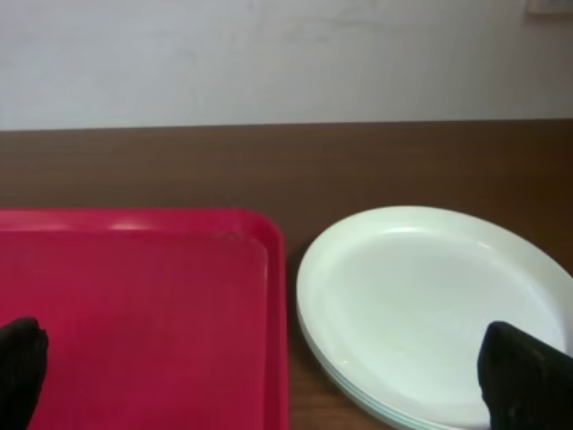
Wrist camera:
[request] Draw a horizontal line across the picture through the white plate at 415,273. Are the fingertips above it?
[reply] No.
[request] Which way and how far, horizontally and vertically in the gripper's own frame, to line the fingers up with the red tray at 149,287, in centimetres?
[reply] Go 9cm left and 15cm down.
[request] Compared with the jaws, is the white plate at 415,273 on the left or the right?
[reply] Right, as far as I can tell.
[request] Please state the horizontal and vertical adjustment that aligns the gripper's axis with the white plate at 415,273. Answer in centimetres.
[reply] Shift 12cm right and 14cm down.
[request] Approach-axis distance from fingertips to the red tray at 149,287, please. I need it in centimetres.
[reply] Roughly 21cm.
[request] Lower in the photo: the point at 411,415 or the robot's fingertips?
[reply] The point at 411,415 is lower in the photo.
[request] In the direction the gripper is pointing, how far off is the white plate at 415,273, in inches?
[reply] 8in more.
